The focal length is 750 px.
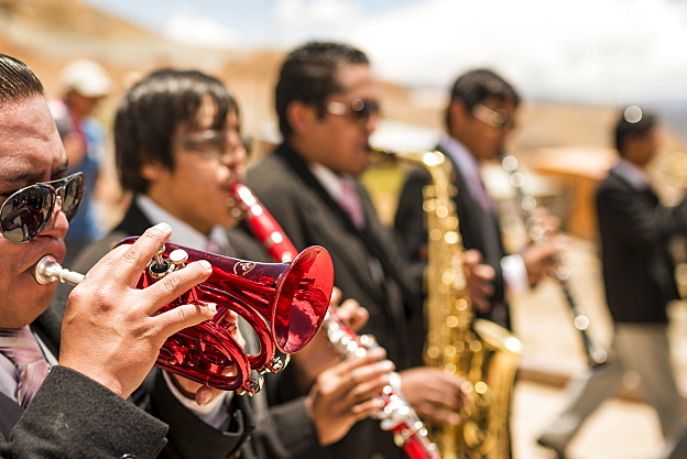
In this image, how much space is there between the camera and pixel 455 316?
3.28 metres

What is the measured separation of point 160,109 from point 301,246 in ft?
2.38

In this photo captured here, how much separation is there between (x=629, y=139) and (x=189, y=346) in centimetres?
492

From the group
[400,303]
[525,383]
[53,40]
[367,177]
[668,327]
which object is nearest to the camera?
[400,303]

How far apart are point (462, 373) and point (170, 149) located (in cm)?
167

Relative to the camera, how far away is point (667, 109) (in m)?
10.2

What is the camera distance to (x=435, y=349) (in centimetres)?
324

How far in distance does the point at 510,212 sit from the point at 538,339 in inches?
211

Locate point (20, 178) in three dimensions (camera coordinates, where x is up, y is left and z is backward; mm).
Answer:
(89, 565, -1285)

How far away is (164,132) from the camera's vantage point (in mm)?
2315

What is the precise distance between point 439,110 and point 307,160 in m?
13.0

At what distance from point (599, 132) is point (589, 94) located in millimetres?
1781

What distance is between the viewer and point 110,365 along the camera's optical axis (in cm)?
113

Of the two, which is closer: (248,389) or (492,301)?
(248,389)

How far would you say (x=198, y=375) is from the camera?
4.70ft

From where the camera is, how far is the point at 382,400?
6.77ft

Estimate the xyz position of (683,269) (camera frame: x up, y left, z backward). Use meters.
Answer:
(-0.53, -4.58, -10.42)

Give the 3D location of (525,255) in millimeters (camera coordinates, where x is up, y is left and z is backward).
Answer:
(-140, -967, -4056)

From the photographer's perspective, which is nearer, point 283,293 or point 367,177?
point 283,293

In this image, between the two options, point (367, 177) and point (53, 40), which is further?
point (367, 177)

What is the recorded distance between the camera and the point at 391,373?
228 cm

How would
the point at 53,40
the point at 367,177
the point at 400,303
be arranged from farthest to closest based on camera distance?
1. the point at 367,177
2. the point at 53,40
3. the point at 400,303

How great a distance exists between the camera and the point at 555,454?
18.1 ft
